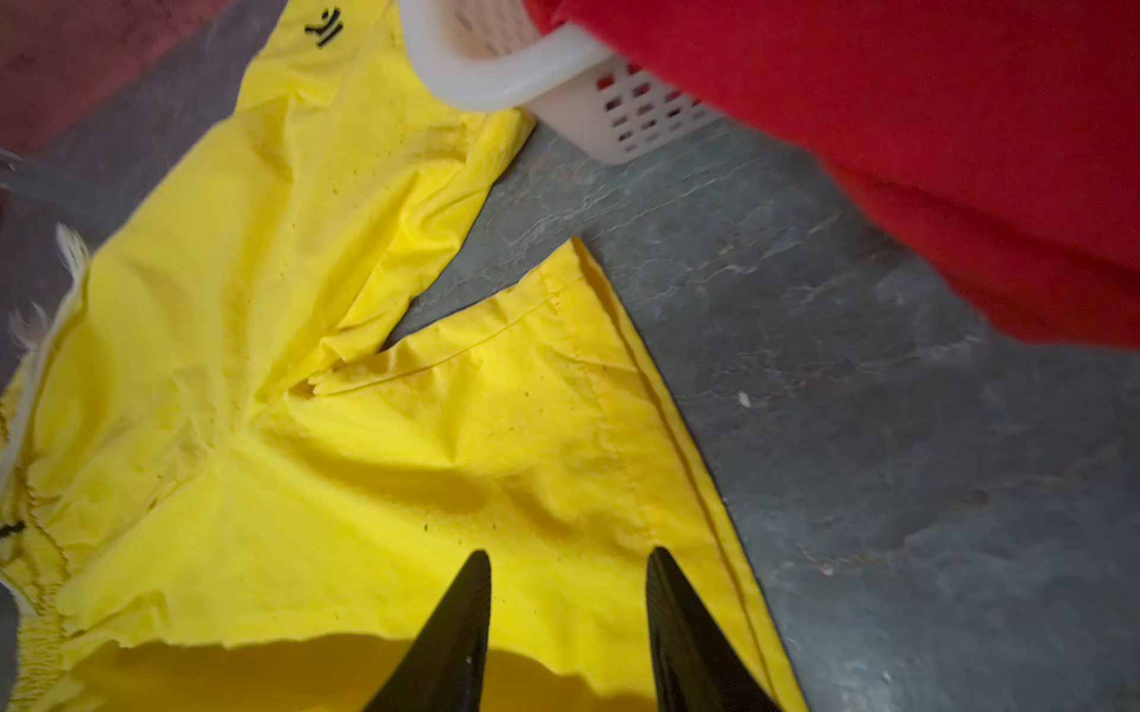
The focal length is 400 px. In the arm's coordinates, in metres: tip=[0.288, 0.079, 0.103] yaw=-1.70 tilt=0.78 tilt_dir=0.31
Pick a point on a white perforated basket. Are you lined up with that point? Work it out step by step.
White perforated basket: pixel (484, 60)
Going straight down, the gripper lands at: (635, 516)
Offset right in the image ≈ -0.015 m
Offset up in the image ≈ 0.129 m
Image right, in the arm's axes = (cos(yaw), sin(yaw)) = (cos(-1.70), sin(-1.70)) = (-0.129, -0.992)
Image up, in the arm's axes = (-sin(yaw), cos(yaw)) = (0.992, -0.129)
Move = offset right × image right + offset up × image up = -0.015 × (-0.129, -0.992) + 0.129 × (0.992, -0.129) = (0.130, -0.002) m
Goal = tip + move = (0.288, 0.079) + (0.130, -0.002) = (0.418, 0.077) m
Distance to move = √(0.130² + (-0.002)²) = 0.130 m
Lined up (within 0.02 m)? 0.130 ≥ 0.02, so no
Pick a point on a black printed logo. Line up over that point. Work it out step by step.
Black printed logo: pixel (334, 25)
Going straight down, the gripper lands at: (635, 516)
Offset right in the image ≈ -0.210 m
Offset up in the image ≈ 0.321 m
Image right, in the arm's axes = (cos(yaw), sin(yaw)) = (cos(-1.70), sin(-1.70)) = (-0.129, -0.992)
Image up, in the arm's axes = (-sin(yaw), cos(yaw)) = (0.992, -0.129)
Move = offset right × image right + offset up × image up = -0.210 × (-0.129, -0.992) + 0.321 × (0.992, -0.129) = (0.346, 0.167) m
Goal = tip + move = (0.288, 0.079) + (0.346, 0.167) = (0.634, 0.246) m
Distance to move = √(0.346² + 0.167²) = 0.384 m
Lined up to begin with (within 0.02 m)? 0.384 ≥ 0.02, so no
